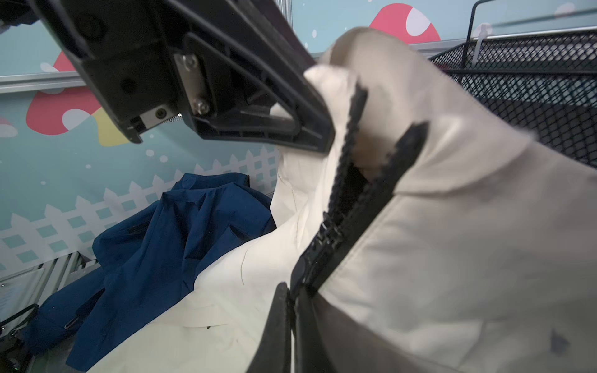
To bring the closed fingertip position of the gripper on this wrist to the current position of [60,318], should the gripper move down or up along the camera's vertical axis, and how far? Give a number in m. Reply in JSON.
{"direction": "down", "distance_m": 0.196}

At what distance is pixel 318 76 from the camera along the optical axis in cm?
7.6

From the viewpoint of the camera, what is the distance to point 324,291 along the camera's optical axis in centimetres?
8.4

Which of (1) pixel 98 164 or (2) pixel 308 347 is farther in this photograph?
(1) pixel 98 164

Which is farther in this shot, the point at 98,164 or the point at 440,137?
the point at 98,164

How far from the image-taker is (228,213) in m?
0.484

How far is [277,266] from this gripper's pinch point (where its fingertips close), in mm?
35

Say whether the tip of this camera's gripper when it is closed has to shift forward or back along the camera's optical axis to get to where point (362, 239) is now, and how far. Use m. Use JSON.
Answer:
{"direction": "back", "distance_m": 0.024}

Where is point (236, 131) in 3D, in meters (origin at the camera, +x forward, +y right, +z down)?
(0.114, -0.031, -0.025)

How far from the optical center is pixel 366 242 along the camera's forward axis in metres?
0.071

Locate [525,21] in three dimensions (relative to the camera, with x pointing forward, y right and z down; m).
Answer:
(0.275, 0.306, -0.196)

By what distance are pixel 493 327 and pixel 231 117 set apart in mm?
131

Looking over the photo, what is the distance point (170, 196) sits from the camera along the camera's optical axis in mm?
477

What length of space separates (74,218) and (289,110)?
2.517 ft

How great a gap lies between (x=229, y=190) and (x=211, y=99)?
0.413 metres

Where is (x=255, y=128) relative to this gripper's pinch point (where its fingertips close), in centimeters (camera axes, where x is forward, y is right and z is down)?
(1.0, -2.0, -7.5)

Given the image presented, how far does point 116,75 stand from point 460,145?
0.126 m

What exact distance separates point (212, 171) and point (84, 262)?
1.397 feet

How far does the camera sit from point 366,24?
1.491 feet

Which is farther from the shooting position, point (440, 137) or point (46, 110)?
point (46, 110)

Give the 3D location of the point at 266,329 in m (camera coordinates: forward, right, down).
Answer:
(0.070, -0.009, 0.047)

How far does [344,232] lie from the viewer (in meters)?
0.074

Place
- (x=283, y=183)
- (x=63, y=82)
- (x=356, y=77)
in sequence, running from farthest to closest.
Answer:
(x=63, y=82)
(x=283, y=183)
(x=356, y=77)

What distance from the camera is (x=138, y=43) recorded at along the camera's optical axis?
8.6 cm

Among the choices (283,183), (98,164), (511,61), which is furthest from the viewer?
(98,164)

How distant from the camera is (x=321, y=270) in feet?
0.270

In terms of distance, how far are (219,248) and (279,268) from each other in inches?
14.85
